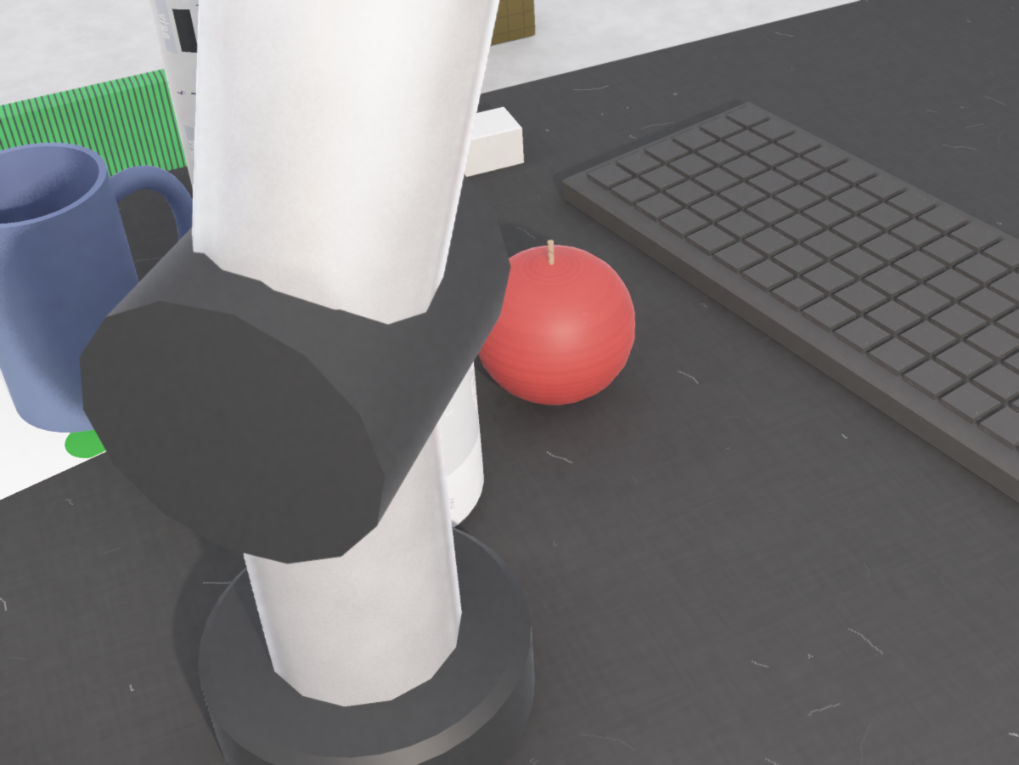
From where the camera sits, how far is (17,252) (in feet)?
1.647

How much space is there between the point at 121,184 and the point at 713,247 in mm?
265

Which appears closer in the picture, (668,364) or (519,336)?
(519,336)

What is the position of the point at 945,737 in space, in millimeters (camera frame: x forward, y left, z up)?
(421, -139, -113)

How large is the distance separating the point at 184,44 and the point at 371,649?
1.179ft

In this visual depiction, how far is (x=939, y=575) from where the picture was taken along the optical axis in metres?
0.473

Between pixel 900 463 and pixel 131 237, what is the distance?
398 mm

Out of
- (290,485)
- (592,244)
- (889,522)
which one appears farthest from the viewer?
(592,244)

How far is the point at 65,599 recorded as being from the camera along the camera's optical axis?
0.486 metres

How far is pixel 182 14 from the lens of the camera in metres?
0.617

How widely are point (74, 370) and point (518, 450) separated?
185mm

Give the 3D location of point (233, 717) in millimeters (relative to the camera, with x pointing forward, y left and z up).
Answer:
(399, 84, -102)

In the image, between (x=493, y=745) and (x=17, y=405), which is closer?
(x=493, y=745)

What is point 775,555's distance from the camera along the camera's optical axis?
1.591ft

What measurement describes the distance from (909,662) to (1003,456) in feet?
0.329

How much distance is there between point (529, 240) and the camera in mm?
656

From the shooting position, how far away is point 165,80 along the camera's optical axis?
2.073 meters

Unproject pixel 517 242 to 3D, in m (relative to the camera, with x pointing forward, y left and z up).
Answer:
(0.655, -0.004, 0.070)

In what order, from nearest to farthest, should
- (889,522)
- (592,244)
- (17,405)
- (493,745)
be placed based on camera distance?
1. (493,745)
2. (889,522)
3. (17,405)
4. (592,244)

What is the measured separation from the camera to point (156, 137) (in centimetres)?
212.0

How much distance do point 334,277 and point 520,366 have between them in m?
0.233

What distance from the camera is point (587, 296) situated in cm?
52.0

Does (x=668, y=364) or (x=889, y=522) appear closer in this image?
(x=889, y=522)
